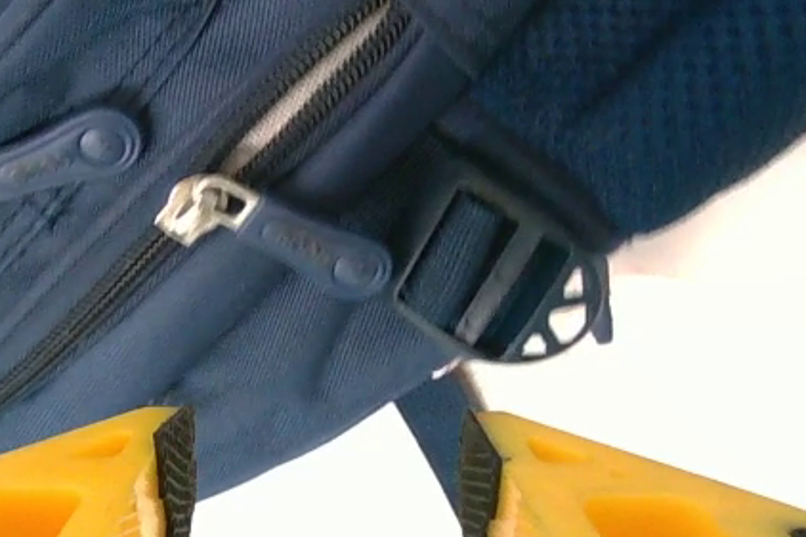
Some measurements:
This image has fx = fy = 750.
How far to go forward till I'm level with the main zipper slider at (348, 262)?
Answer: Around 4.3 cm to go.
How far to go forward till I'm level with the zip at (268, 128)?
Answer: Around 5.9 cm to go.
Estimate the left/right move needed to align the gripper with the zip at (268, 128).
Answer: Looks like 1.1 cm to the left.
